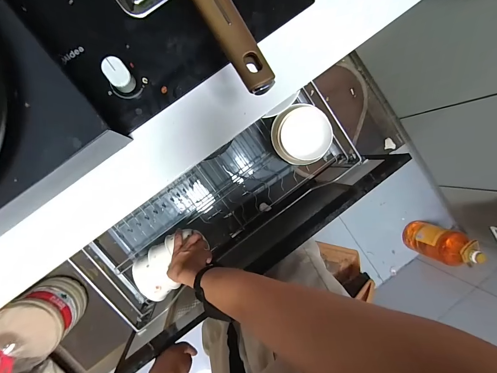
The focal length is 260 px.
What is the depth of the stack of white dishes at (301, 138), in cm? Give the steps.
Edge pixels: (270, 134), (333, 134)
True size ≈ 14.8 cm
Size in pixels = 333 - 270 = 63 px
Distance from the camera = focal length · true size / size in pixels = 260 · 14.8 / 63 = 61.1 cm
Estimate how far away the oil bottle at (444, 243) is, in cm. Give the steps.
Edge pixels: (402, 231), (486, 259)
True size ≈ 40.8 cm
Size in pixels = √((486 - 402)² + (259 - 231)²) = 89 px
Distance from the camera = focal length · true size / size in pixels = 260 · 40.8 / 89 = 119.2 cm
